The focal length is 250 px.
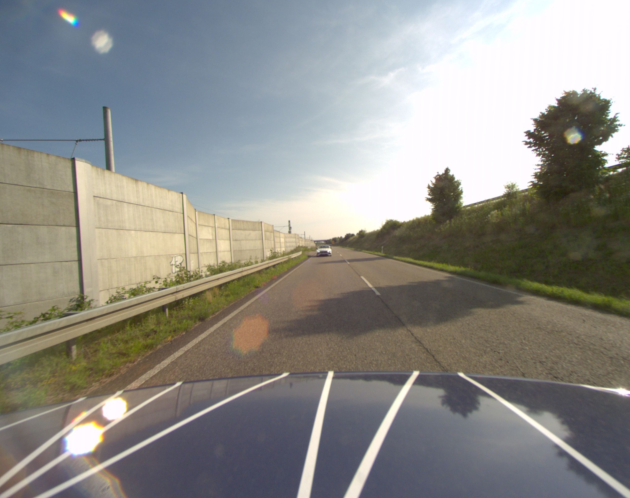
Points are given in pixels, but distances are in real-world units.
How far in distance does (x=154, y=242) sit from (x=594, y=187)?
21.5 m

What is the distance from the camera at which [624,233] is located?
8054 mm

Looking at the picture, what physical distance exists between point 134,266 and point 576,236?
17.7 m

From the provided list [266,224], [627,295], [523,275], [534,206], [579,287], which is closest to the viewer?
[627,295]

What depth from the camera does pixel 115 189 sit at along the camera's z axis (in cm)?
930

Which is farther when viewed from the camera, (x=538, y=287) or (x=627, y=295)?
(x=538, y=287)

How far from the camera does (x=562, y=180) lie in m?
12.7

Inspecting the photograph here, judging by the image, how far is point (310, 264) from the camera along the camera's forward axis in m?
20.3

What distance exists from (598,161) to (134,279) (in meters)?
22.8

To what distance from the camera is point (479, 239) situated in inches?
669

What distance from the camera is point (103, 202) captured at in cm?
884

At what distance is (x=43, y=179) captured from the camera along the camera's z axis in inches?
290

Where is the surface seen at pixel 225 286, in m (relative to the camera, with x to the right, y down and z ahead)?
(-2.73, 1.14, 8.04)

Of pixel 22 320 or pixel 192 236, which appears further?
pixel 192 236

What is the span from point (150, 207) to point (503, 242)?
18.0 metres

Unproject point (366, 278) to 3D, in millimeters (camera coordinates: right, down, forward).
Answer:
(2404, 1331, 11366)

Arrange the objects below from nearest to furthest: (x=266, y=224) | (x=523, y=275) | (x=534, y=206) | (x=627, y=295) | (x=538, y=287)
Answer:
(x=627, y=295), (x=538, y=287), (x=523, y=275), (x=534, y=206), (x=266, y=224)

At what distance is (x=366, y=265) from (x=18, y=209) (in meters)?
15.7

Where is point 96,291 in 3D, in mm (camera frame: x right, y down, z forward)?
(-6740, 1319, 8372)

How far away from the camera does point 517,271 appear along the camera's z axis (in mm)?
10370

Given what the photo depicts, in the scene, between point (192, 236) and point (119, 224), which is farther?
point (192, 236)

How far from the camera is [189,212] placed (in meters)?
15.1

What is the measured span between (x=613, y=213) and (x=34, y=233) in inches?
765
